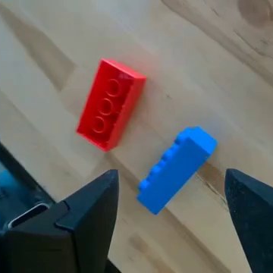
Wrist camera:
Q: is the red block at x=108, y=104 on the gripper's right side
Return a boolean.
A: false
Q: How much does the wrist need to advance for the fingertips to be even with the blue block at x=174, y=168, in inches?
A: 2.0 inches
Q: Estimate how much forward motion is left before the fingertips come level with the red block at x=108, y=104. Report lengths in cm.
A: 8.6 centimeters
